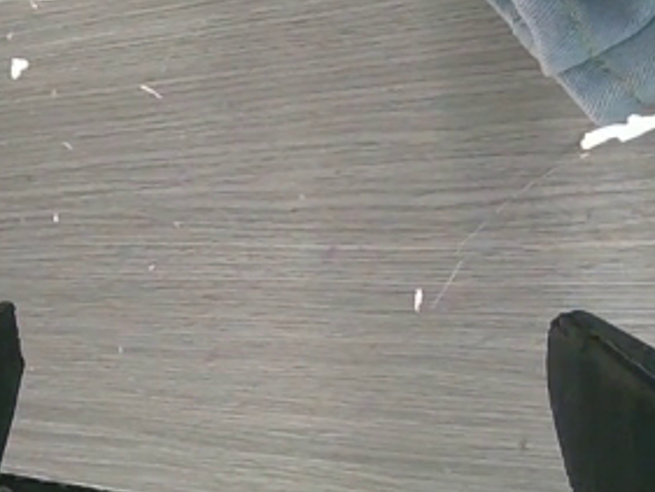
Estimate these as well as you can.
viewer distance to the point at column 171, row 94 (cm) ... 33.3
nearer of the point at column 26, row 134 and the point at column 360, row 152 ... point at column 360, row 152
the point at column 437, row 150-the point at column 110, row 124 closer to camera ... point at column 437, row 150
depth to the point at column 259, row 271 (cm) ... 34.0
3D distance between the point at column 110, row 124 and the point at column 26, row 134 (cm) ... 4.5
